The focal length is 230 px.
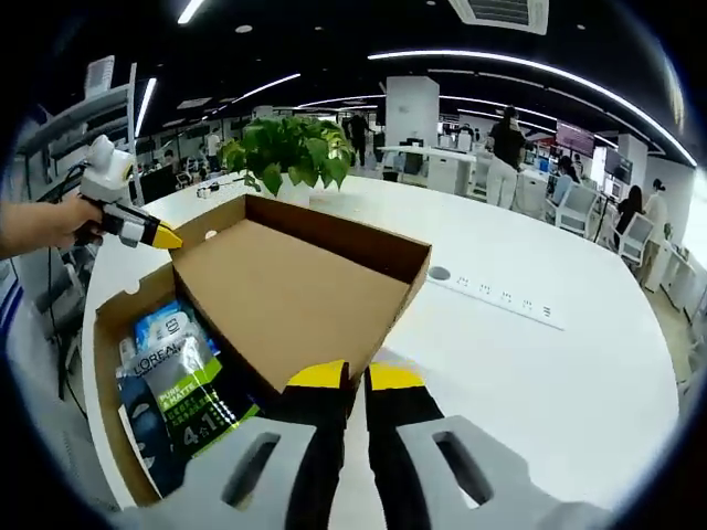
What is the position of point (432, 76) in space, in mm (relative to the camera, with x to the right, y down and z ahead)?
(1857, -4411, 4039)

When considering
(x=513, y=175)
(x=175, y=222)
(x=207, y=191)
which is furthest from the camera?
(x=513, y=175)

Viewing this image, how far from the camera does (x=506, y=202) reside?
2121 mm

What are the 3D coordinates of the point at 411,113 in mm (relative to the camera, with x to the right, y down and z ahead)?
(1344, -3507, 4601)

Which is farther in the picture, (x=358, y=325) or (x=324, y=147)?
(x=324, y=147)

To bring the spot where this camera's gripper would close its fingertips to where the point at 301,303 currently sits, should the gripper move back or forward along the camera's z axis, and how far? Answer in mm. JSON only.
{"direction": "forward", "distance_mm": 61}

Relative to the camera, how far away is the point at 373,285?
0.201 meters

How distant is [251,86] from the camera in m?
4.242

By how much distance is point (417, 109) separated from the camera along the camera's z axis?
452.2cm

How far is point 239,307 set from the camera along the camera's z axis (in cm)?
18.8

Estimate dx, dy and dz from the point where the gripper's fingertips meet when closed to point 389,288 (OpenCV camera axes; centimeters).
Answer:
(1.8, -3.2, 6.9)

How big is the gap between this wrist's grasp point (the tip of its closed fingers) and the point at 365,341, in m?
0.029

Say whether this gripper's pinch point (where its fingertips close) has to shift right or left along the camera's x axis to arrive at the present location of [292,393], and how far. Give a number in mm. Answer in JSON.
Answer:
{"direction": "left", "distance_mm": 36}

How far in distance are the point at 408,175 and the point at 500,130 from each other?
2.551 meters

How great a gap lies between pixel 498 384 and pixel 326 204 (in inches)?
25.56

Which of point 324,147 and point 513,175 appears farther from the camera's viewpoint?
point 513,175

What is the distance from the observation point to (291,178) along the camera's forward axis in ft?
1.638

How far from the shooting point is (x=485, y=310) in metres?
0.304

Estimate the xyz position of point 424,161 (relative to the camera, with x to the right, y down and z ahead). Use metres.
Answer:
(1.389, -1.973, 4.185)

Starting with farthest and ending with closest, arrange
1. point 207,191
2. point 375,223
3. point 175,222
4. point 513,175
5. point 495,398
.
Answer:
1. point 513,175
2. point 207,191
3. point 175,222
4. point 375,223
5. point 495,398

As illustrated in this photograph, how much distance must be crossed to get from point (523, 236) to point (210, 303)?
71.0 cm

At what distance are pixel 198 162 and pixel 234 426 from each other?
6255 mm

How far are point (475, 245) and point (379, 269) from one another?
366 mm

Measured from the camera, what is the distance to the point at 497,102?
3.986m

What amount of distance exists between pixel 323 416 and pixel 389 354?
200 millimetres

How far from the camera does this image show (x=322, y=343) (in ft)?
0.513
